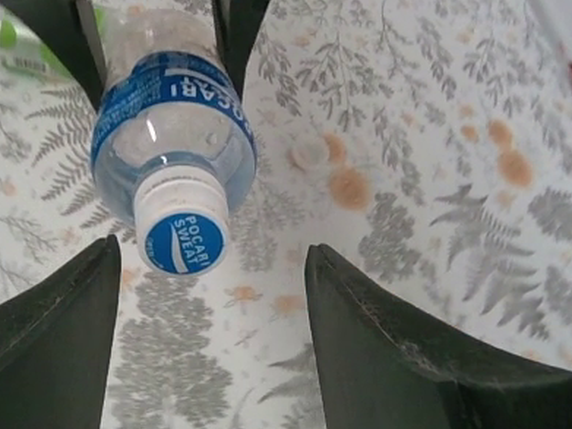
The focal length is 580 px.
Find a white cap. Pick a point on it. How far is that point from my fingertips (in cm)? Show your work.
Where the fingertips would meet: pixel (212, 256), depth ≈ 14.9 cm
White cap: pixel (182, 210), depth ≈ 17.2 cm
Forward = object depth − fingertip depth = 17.2 − 14.9 = 2.3 cm
Right of the fingertips ≈ -0.9 cm
Down from the fingertips ≈ -1.1 cm
Distance = √(forward² + right² + down²) = √(2.3² + (-0.9)² + (-1.1)²) = 2.7 cm
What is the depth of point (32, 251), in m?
0.428
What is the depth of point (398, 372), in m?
0.074
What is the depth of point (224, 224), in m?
0.180
